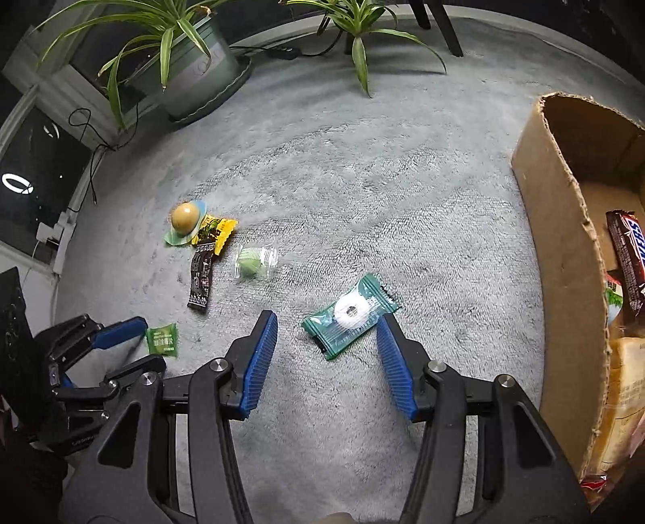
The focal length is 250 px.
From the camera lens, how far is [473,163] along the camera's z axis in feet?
0.446

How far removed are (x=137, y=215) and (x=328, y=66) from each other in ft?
0.949

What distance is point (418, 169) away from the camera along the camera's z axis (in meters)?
0.147

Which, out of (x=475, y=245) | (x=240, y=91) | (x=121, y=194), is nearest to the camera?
(x=475, y=245)

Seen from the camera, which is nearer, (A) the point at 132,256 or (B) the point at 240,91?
(A) the point at 132,256

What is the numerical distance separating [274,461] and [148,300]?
0.175 meters

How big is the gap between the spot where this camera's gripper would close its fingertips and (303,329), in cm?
1.6

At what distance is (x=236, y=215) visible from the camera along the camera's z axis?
0.181 metres

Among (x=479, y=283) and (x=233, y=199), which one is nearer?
(x=479, y=283)

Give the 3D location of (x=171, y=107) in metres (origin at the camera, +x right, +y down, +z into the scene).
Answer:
(-0.205, -0.200, 0.244)

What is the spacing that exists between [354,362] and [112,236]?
0.355 metres

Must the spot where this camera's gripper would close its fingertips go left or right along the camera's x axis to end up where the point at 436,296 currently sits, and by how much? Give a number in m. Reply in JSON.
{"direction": "right", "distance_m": 0.058}

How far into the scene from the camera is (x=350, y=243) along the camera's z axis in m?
0.144

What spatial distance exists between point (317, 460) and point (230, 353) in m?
0.090

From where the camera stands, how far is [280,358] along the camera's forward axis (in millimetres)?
135

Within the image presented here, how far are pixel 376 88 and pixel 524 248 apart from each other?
7.03 inches

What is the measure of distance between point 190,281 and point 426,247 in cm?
16.8

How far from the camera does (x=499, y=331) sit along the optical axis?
103mm

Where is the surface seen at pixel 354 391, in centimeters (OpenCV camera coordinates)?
(1.6, 7.3, 11.7)

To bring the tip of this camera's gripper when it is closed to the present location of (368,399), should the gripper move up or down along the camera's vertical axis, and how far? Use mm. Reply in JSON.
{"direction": "down", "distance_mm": 39}

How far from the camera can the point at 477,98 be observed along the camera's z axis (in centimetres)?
15.1

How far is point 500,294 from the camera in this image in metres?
0.108

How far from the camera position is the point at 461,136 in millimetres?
145

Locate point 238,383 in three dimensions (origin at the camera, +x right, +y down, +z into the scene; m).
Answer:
(-0.028, 0.042, 0.070)

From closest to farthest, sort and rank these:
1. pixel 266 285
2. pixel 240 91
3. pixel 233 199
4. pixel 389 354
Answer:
pixel 389 354
pixel 266 285
pixel 233 199
pixel 240 91

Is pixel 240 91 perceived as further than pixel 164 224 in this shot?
Yes

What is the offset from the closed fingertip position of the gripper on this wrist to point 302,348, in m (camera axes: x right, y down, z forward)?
(-0.013, 0.016, 0.004)
